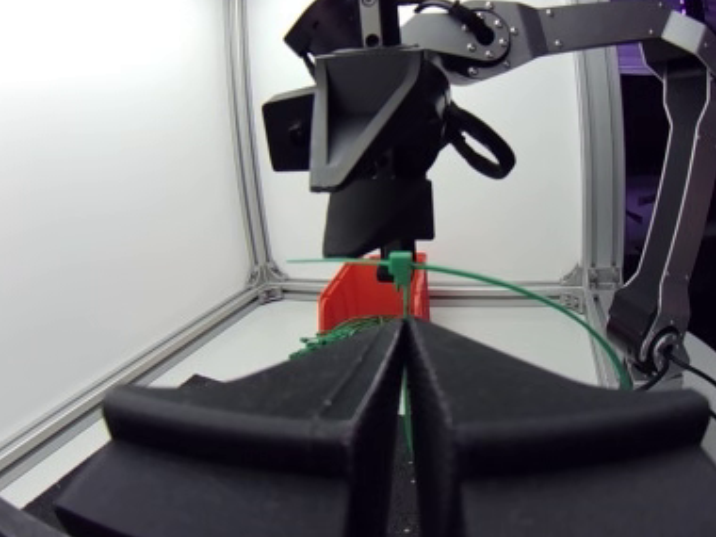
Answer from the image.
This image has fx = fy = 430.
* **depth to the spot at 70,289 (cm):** 56
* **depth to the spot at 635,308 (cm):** 36
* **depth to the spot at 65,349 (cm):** 54
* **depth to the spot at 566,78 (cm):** 64
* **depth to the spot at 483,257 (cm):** 81
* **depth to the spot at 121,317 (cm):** 66
